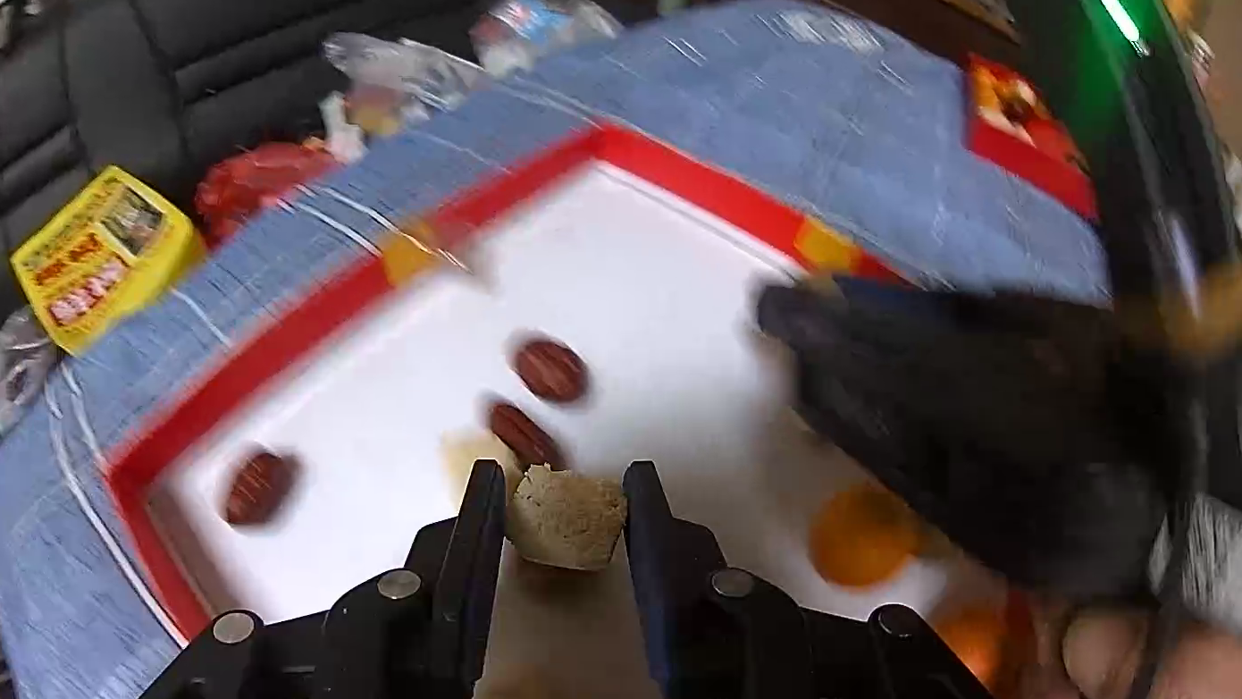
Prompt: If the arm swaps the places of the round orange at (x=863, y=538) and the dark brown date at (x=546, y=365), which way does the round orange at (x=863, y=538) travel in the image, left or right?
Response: left

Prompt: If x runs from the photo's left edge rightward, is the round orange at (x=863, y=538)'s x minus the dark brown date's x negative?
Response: no

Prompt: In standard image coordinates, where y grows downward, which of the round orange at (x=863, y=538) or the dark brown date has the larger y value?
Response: the round orange

